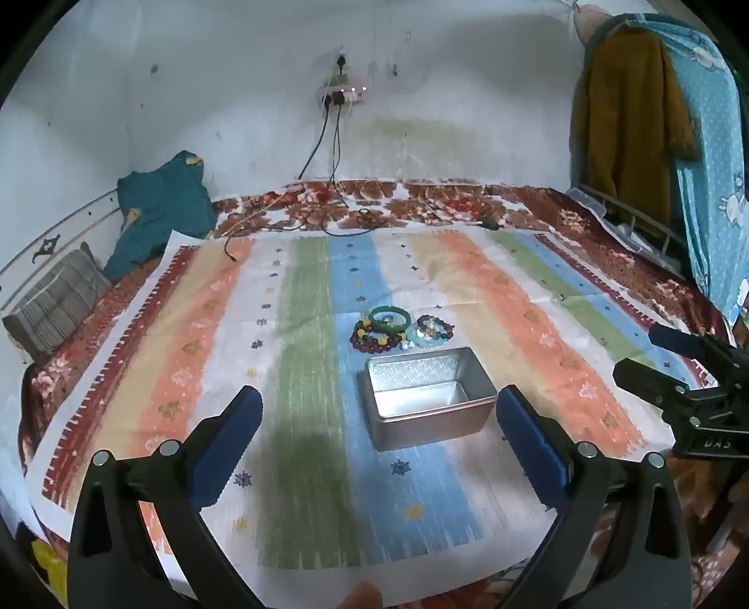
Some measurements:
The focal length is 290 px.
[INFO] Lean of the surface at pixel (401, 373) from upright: 7°
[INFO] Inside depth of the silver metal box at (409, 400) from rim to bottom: 0.063 metres
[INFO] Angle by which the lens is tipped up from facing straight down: 55°
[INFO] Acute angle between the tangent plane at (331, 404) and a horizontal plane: 0°
